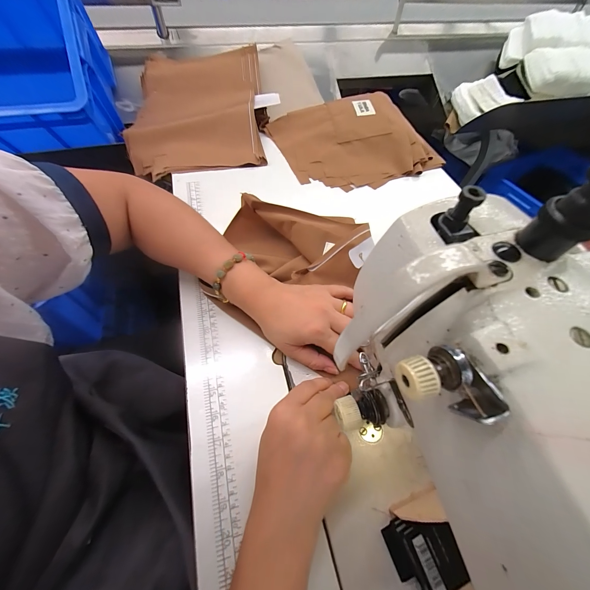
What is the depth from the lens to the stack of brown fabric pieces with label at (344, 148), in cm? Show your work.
Opposite edges: (265, 127), (443, 162)
Physical size across the view ≈ 38.0 cm
Size in the image = √((443 - 265)² + (162 - 127)²) = 181 px
Focal length ≈ 250 px
Distance = focal length × physical size / size in the image = 250 × 38.0 / 181 = 52.5 cm
